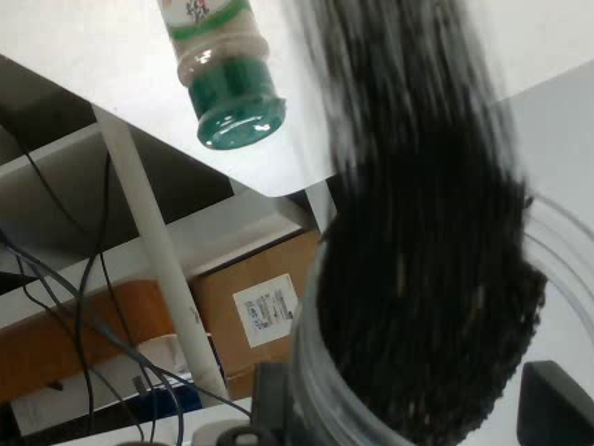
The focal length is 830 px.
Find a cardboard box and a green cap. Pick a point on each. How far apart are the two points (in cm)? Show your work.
Cardboard box: at (255, 304), depth ≈ 133.0 cm
Green cap: at (235, 102), depth ≈ 31.8 cm
Difference across the image ≈ 9.1 cm
Depth difference = 133.0 - 31.8 = 101.2 cm
Distance = √(difference across the image² + depth difference²) = √(9.1² + 101.2²) = 101.6 cm
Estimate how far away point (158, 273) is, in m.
1.145
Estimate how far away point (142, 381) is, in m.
1.192
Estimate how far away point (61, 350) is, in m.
1.232
